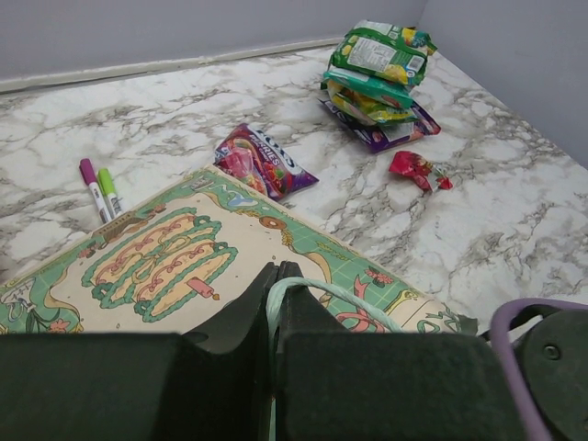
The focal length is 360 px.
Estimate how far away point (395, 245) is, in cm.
46.7
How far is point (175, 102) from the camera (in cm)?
55.0
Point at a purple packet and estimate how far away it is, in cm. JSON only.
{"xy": [380, 138], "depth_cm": 56.2}
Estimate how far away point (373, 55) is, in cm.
52.2
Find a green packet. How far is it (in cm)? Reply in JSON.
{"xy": [392, 94], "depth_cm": 51.4}
